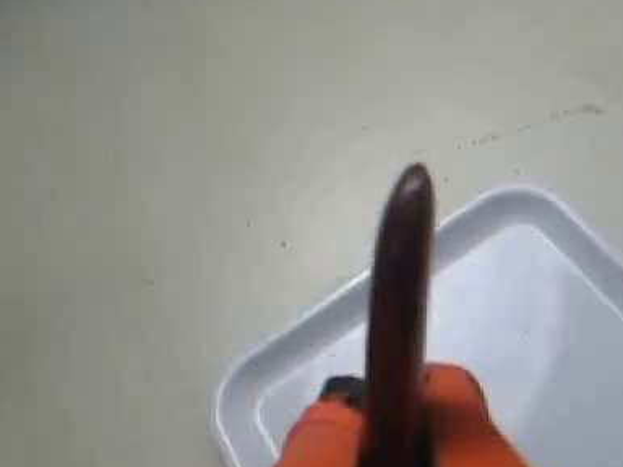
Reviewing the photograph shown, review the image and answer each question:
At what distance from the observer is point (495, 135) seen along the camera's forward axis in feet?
1.319

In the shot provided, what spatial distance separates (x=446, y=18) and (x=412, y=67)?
39 mm

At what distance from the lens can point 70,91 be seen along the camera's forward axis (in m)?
0.528

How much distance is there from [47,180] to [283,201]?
15.5cm

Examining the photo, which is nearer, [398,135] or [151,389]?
[151,389]

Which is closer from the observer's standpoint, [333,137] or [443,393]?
[443,393]

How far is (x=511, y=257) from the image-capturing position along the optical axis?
36.1 cm

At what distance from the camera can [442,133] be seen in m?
0.413

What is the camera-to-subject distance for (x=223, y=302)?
40.2 centimetres

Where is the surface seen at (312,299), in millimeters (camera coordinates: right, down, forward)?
(1, 32, 385)

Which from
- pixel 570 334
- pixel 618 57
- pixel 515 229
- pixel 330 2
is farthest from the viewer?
pixel 330 2

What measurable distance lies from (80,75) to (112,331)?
0.653 ft

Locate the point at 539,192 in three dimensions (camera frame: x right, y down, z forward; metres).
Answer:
(0.107, -0.019, 0.366)

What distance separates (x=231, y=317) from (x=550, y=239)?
0.517 ft

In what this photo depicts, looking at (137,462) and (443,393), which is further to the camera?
(137,462)

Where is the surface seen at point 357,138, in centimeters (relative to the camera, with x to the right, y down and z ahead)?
(2.5, -5.1, 43.0)

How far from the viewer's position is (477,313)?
35.2cm

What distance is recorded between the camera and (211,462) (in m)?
0.359

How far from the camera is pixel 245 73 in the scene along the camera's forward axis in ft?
1.592

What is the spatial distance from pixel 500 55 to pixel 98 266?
0.245 metres

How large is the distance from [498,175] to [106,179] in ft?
0.746

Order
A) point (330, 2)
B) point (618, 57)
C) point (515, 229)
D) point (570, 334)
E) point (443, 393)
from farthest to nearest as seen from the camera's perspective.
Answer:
point (330, 2), point (618, 57), point (515, 229), point (570, 334), point (443, 393)

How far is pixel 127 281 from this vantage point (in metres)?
0.429
